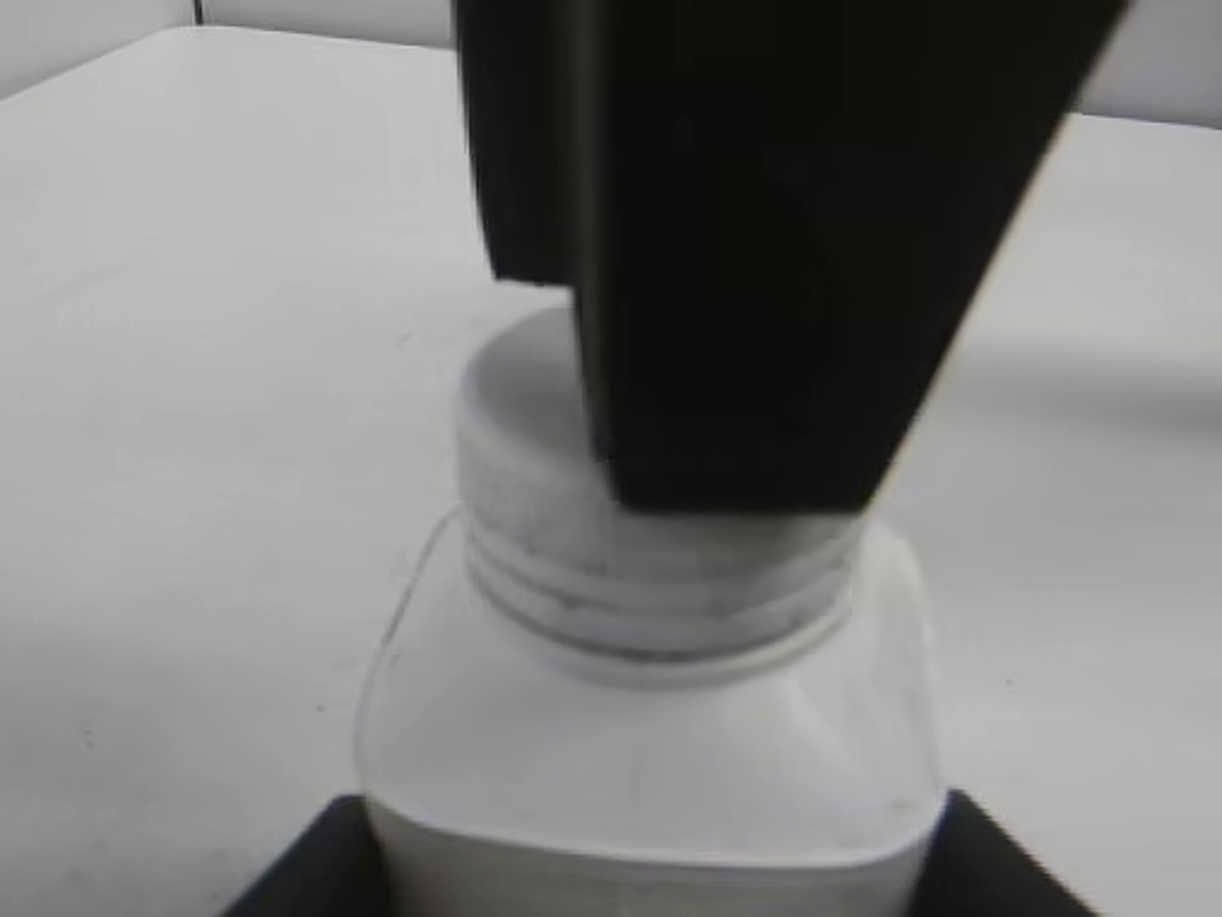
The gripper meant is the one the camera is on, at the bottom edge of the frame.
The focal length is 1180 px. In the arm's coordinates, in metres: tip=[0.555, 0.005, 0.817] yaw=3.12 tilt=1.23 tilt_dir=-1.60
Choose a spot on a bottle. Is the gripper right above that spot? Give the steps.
Bottle: at (655, 795)
Spot straight below the gripper: (647, 887)
Offset right in the image: about 0.000 m
Offset up in the image: about -0.005 m (measured parallel to the ground, though from here the point appears above the landing spot)
Image right, in the arm's axes = (cos(yaw), sin(yaw)) = (cos(3.12), sin(3.12)) = (-1.000, 0.022)
Image up, in the arm's axes = (-sin(yaw), cos(yaw)) = (-0.022, -1.000)
Move = offset right * image right + offset up * image up = 0.000 * (-1.000, 0.022) + (-0.005) * (-0.022, -1.000) = (0.000, 0.005) m
Target = tip + move = (0.555, 0.005) + (0.000, 0.005) = (0.555, 0.010) m
Distance to move = sqrt(0.000^2 + 0.005^2) = 0.005 m
Lined up (within 0.02 m)? 0.005 < 0.02, so yes
